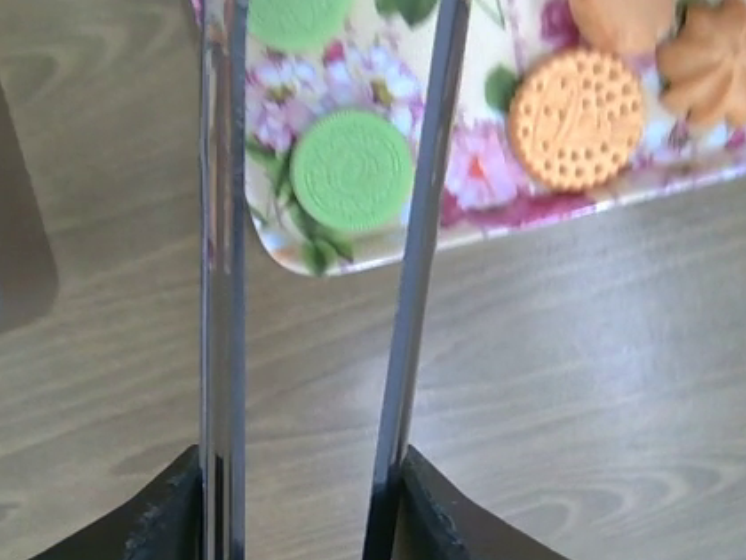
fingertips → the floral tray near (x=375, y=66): 17.1 centimetres
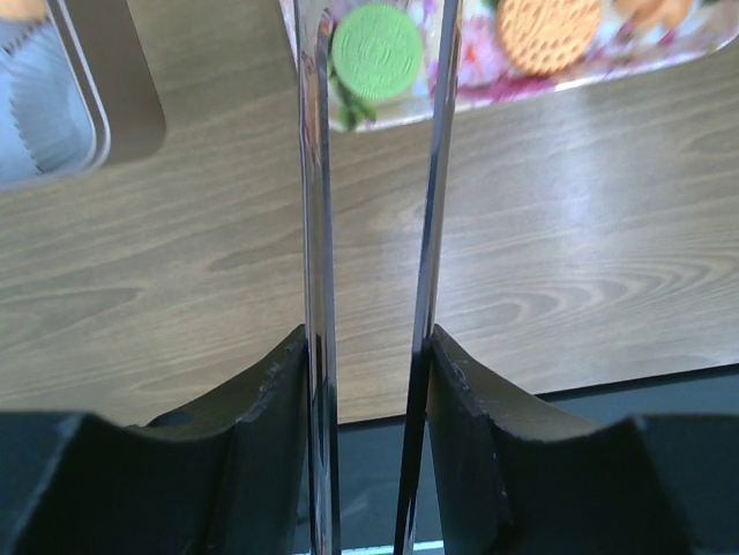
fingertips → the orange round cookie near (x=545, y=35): 17.0 centimetres
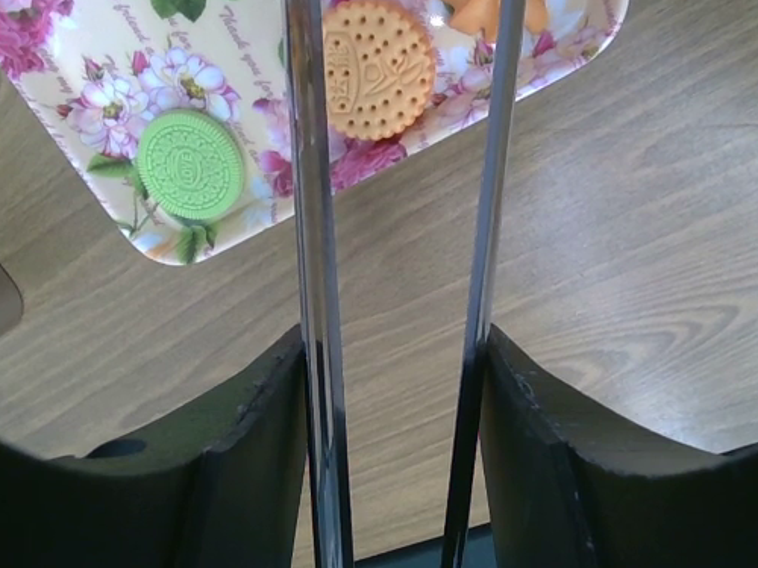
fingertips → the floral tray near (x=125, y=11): 16.7 centimetres
